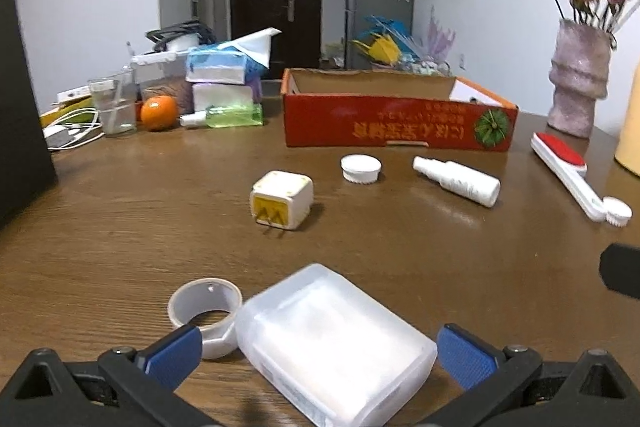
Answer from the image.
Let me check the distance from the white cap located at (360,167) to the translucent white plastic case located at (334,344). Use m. 0.255 meters
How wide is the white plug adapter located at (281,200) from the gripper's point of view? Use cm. 5.3 centimeters
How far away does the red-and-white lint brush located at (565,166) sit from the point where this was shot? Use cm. 40.0 centimeters
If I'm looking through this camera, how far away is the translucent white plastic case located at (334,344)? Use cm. 15.6 centimeters
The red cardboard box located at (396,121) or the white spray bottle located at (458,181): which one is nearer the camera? the white spray bottle
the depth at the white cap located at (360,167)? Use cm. 37.9 centimeters
